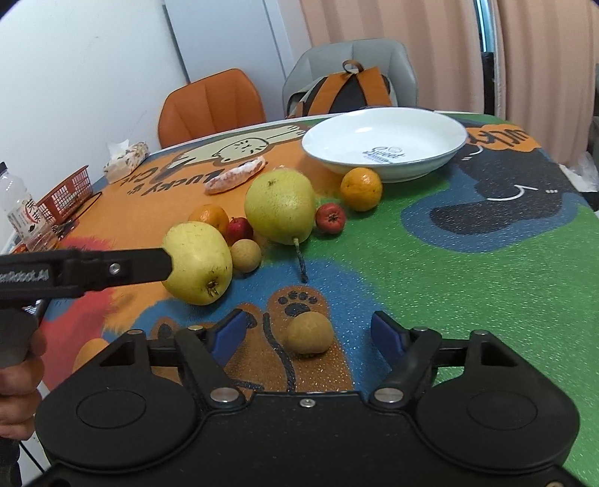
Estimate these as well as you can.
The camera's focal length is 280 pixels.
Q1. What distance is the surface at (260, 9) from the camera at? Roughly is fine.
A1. approx. 33 inches

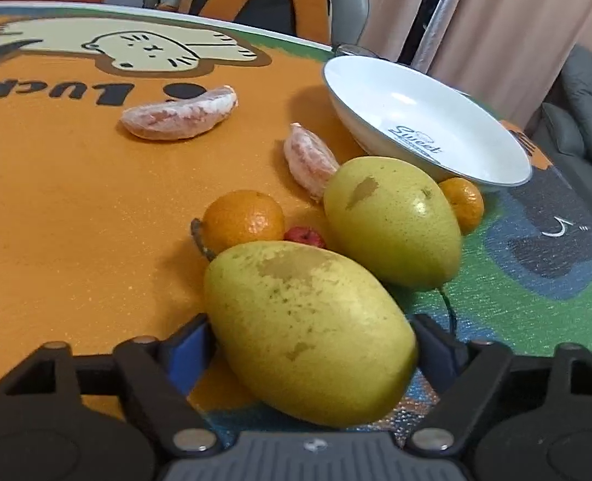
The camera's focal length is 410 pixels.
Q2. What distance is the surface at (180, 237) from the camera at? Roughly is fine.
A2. approx. 8 inches

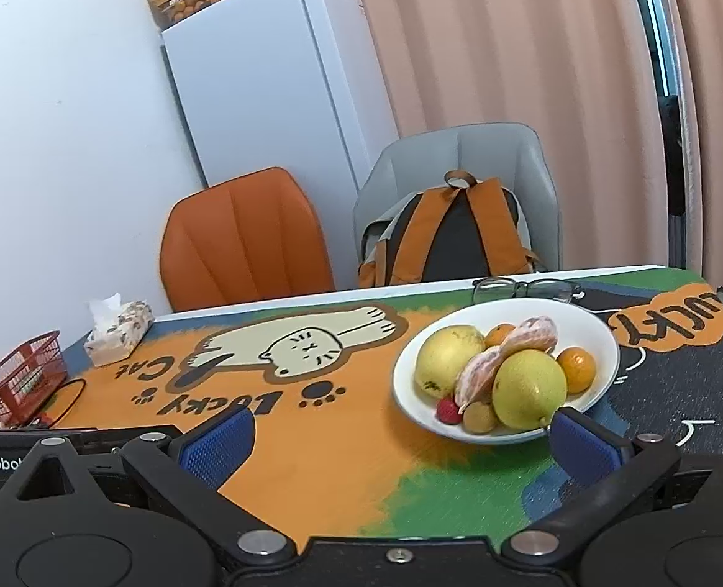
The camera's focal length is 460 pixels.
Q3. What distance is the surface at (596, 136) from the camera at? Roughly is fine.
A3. approx. 54 inches

